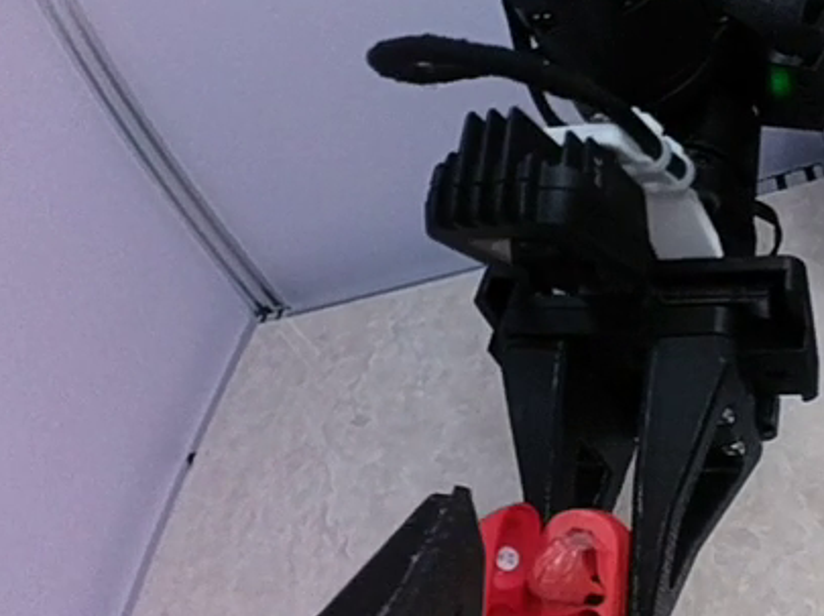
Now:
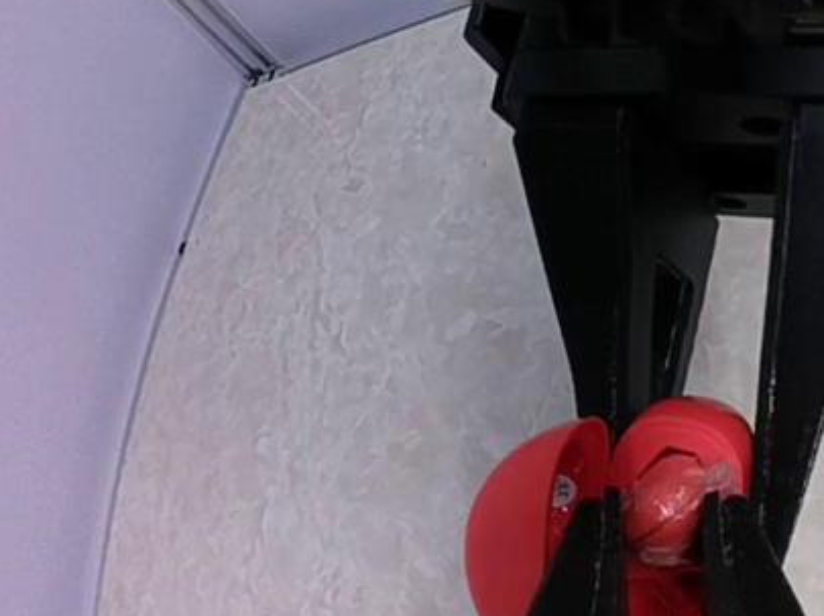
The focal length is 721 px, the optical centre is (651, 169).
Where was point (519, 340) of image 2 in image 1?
hidden
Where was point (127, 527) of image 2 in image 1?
out of view
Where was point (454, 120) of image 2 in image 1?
[451, 372]
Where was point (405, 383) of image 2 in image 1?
hidden
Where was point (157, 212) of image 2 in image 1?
[170, 422]
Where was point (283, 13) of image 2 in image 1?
[295, 259]
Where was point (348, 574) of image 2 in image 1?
out of view
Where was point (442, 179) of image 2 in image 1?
[440, 421]
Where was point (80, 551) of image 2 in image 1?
out of view
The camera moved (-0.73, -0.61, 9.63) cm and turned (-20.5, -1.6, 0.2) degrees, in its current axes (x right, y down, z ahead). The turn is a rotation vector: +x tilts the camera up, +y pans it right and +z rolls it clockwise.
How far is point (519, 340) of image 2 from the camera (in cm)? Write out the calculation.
Match in image 1: hidden, so can't triangulate
Depth by eye ≈ 41.3 cm
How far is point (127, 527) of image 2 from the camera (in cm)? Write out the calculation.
Match in image 1: out of view, so can't triangulate
Depth by eye ≈ 43.9 cm
